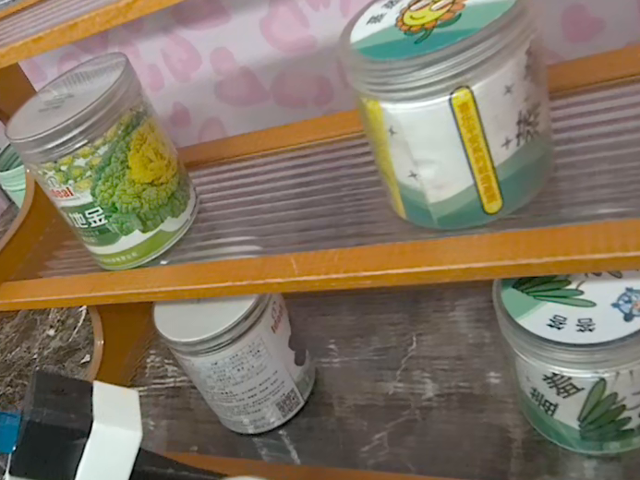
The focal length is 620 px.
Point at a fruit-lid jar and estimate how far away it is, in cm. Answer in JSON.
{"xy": [443, 61], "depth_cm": 24.9}
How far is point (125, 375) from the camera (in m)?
0.564
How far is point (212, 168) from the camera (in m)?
0.455
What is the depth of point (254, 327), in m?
0.401
